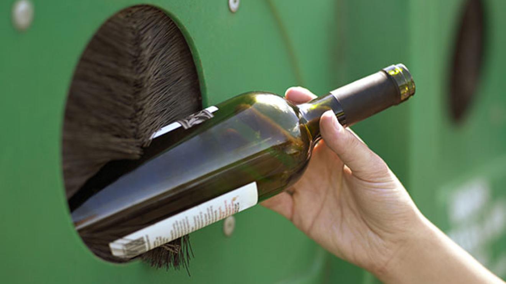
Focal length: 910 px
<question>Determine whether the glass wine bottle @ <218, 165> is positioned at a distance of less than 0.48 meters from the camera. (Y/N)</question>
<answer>N.</answer>
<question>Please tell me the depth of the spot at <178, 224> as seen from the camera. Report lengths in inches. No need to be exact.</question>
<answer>24 inches.</answer>
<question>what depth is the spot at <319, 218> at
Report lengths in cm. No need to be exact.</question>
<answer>78 centimeters.</answer>
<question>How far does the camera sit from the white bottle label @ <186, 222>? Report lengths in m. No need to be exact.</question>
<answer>0.61 meters.</answer>
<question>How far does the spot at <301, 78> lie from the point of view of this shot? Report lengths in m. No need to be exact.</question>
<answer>0.82 meters.</answer>
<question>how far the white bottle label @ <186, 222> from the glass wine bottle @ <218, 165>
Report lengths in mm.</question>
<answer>45 millimeters.</answer>
